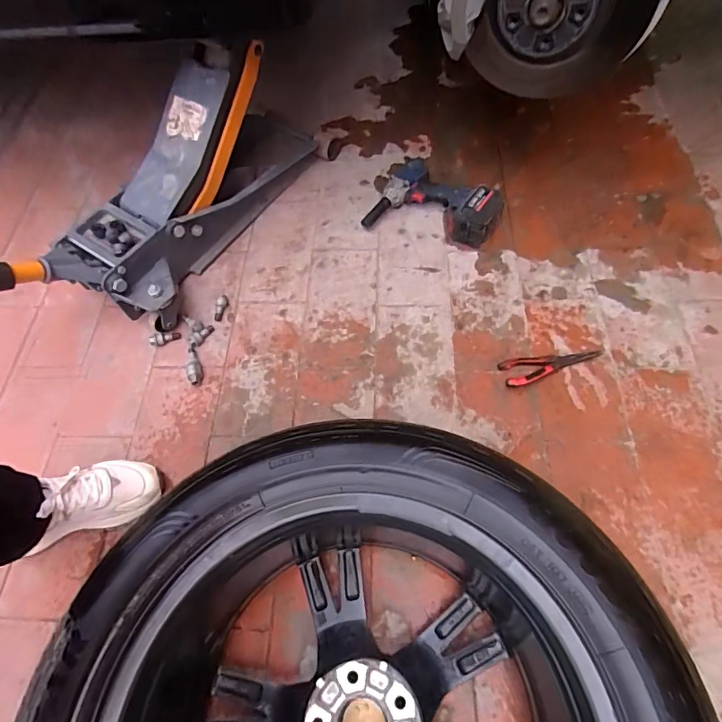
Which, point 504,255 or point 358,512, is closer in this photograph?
point 358,512

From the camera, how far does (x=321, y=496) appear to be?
55.9cm

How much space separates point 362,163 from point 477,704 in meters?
1.163

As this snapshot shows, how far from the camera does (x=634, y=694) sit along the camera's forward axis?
44.0cm

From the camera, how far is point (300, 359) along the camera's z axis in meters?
0.927

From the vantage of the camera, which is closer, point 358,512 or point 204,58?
point 358,512

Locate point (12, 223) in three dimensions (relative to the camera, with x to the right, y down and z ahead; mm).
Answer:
(-964, -380, 1259)

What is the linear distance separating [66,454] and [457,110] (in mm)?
1364

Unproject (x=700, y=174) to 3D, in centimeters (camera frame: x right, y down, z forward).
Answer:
(84.9, -46.6, 113.7)

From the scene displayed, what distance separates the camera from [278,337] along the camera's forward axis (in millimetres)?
955

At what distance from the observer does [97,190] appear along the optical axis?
49.68 inches

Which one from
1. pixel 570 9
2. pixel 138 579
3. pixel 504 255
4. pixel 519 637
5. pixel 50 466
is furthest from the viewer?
pixel 504 255

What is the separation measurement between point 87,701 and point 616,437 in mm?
849

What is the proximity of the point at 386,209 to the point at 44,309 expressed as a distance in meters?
0.814

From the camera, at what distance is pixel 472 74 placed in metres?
1.345

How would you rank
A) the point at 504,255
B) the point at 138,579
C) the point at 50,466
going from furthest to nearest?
the point at 504,255 → the point at 50,466 → the point at 138,579

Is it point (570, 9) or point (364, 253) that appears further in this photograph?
point (364, 253)

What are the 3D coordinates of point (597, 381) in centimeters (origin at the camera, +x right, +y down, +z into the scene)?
(45.3, 3.9, 87.2)

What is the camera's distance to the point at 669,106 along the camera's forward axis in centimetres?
123.1

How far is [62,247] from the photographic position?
2.933 ft

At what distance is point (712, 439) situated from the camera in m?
0.808

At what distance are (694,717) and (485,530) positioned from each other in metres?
0.241

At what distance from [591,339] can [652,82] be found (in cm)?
88.7
